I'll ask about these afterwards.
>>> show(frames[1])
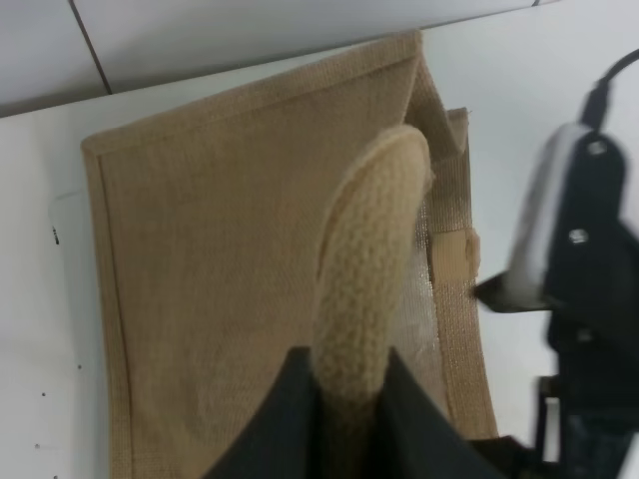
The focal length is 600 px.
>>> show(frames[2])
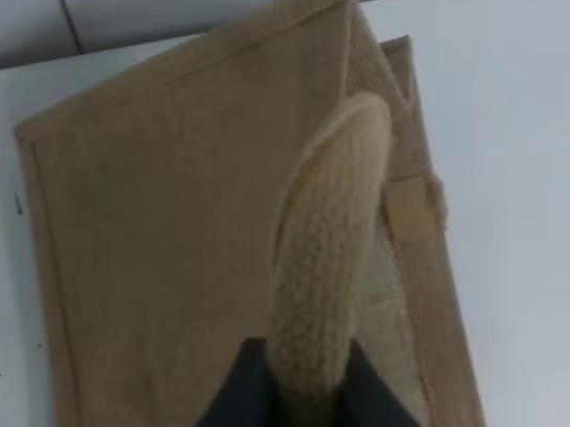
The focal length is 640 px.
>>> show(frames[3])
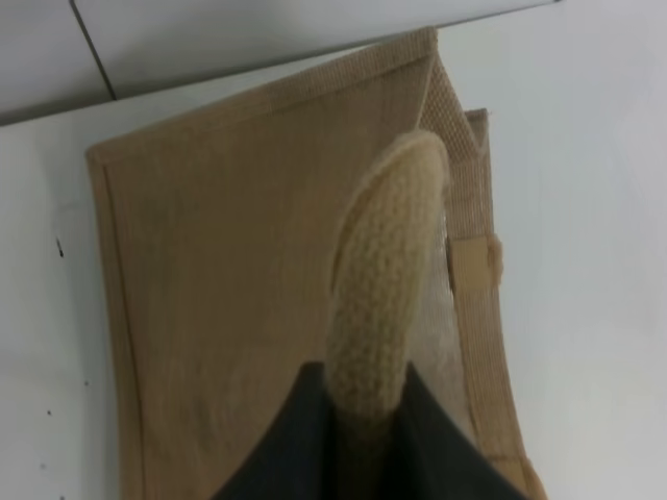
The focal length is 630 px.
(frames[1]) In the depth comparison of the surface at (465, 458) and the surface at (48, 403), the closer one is the surface at (465, 458).
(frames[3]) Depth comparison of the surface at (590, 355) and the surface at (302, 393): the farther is the surface at (590, 355).
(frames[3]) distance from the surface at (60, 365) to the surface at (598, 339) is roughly 30.9cm
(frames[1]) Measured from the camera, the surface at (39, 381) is 38.8cm away.
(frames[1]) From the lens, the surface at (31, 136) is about 42.4cm away.
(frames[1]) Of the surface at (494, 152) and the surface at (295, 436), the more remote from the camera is the surface at (494, 152).
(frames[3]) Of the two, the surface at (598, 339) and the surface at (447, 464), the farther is the surface at (598, 339).
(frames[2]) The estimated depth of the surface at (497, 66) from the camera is 39.1cm.
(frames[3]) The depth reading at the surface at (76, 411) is 35.6cm.
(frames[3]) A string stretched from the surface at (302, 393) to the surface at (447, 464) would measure 2.9cm.
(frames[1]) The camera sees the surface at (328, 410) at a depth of 9.7cm.
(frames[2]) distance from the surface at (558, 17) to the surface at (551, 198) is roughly 11.5cm
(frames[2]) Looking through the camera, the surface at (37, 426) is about 33.7cm away.
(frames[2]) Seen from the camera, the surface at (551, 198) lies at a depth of 37.9cm.
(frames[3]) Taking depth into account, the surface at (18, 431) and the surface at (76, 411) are 3.1cm apart.
